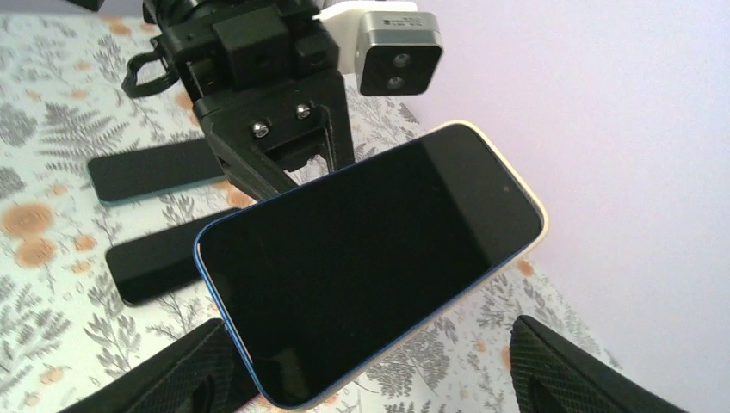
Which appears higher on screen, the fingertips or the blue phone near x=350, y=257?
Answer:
the blue phone near x=350, y=257
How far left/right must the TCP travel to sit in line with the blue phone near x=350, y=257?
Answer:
left 1cm
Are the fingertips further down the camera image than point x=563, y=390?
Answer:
no
